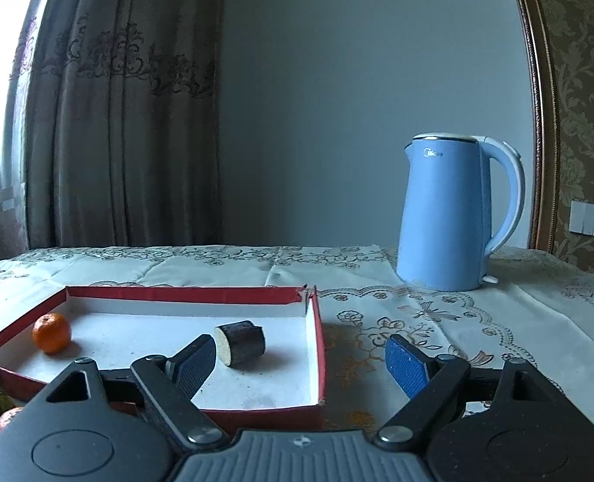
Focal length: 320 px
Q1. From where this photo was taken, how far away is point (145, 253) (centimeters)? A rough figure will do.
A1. It's roughly 63 centimeters from the lens.

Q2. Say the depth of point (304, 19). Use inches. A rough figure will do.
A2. 44 inches from the camera.

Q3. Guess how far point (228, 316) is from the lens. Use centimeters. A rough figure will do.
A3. I'd estimate 35 centimeters.

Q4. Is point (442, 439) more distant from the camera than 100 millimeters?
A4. no

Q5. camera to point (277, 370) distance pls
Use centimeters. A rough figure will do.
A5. Looks like 26 centimeters.

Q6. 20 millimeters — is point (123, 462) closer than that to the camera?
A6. no

